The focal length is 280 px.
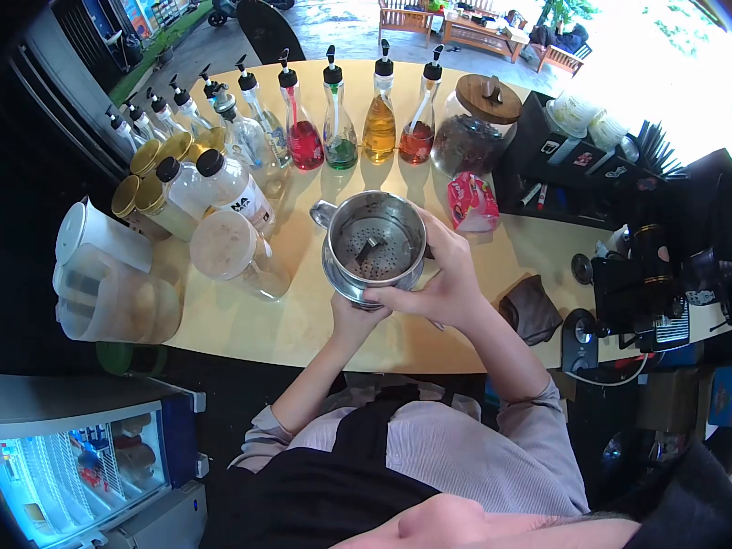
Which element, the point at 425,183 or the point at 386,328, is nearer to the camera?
the point at 386,328

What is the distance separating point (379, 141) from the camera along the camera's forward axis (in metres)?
0.520

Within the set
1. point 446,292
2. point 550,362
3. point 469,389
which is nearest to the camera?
point 446,292

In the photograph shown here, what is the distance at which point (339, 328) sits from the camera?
42.6 centimetres

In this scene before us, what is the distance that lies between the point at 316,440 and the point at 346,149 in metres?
0.503

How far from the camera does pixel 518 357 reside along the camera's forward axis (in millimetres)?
288

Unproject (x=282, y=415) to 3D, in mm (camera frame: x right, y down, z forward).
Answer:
(-138, 227, 402)

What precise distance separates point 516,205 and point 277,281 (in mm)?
503

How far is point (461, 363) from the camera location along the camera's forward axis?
1.605 ft

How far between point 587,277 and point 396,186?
50.6 cm

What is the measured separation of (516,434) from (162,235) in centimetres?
77.8

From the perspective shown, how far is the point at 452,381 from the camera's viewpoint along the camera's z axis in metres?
0.609

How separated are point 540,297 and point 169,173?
715 mm

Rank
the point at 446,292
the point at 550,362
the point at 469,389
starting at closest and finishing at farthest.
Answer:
1. the point at 446,292
2. the point at 550,362
3. the point at 469,389

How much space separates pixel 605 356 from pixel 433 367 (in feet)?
1.448

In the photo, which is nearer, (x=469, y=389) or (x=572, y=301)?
(x=572, y=301)

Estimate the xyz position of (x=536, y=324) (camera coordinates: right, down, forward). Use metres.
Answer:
(0.347, 0.100, 0.490)

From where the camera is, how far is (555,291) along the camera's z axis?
50.8 centimetres

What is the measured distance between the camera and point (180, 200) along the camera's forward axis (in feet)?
1.320

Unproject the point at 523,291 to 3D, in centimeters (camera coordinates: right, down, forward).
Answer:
(31.6, 3.3, 50.1)

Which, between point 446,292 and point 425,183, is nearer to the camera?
point 446,292

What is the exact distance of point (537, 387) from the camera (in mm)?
308

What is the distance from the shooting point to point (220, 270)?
1.019 ft
